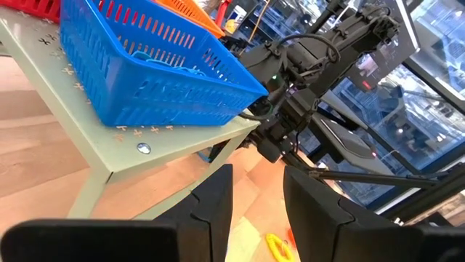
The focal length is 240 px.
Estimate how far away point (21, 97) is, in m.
0.313
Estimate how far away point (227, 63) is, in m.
0.251
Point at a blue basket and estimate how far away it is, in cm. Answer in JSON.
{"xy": [144, 93], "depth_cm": 13.9}
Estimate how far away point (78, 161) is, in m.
0.299
